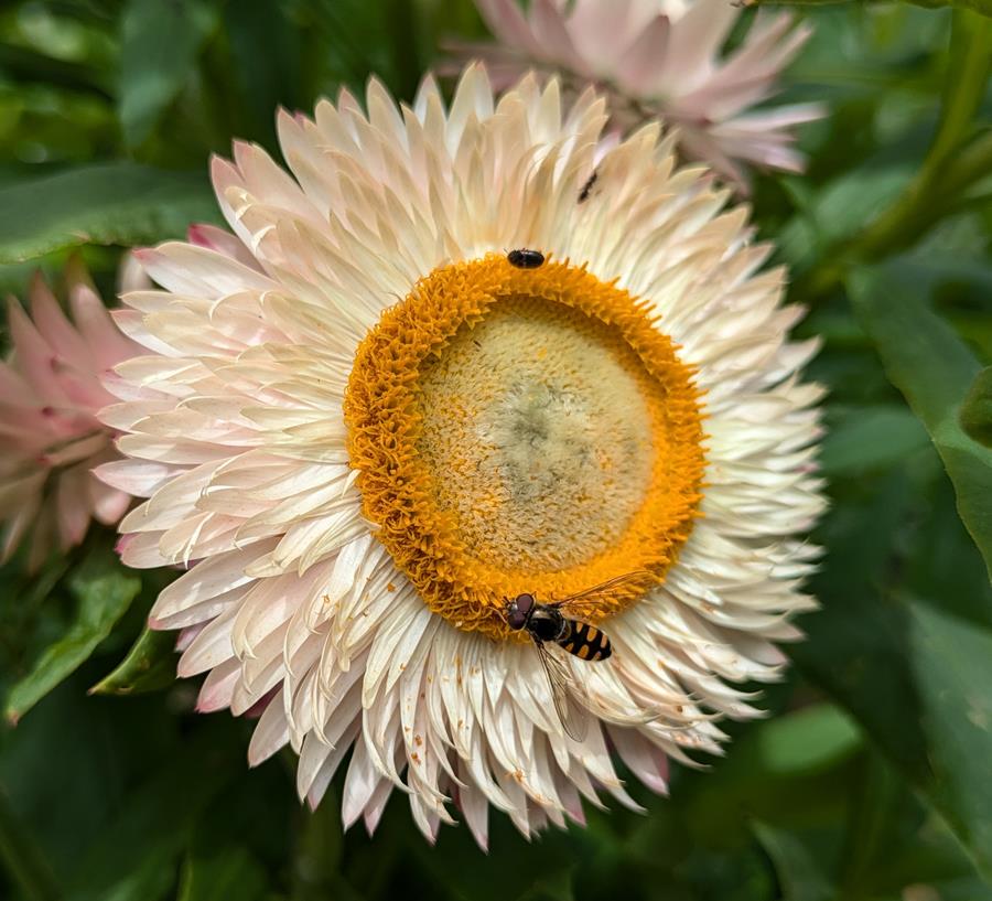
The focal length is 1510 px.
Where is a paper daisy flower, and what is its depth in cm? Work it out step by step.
Location: (471, 453)
Opposite edges: (372, 84), (564, 817)
Apparent size = sqrt((564 - 372)^2 + (817 - 84)^2) = 758 px
Real size: about 5.1 cm
Distance from the camera = focal length * real size / apparent size = 1510 * 5.1 / 758 = 10.2 cm
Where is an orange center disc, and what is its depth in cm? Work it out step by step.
Location: (523, 440)
Opposite edges: (410, 295), (642, 592)
Apparent size = sqrt((642 - 410)^2 + (592 - 295)^2) = 377 px
Real size: about 2.6 cm
Distance from the camera = focal length * real size / apparent size = 1510 * 2.6 / 377 = 10.4 cm
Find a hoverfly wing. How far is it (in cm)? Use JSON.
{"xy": [596, 589], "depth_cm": 10.4}
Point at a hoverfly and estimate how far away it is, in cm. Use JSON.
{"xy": [568, 640], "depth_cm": 10.1}
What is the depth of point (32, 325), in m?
0.10
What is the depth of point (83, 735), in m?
0.13
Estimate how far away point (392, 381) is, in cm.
9.9
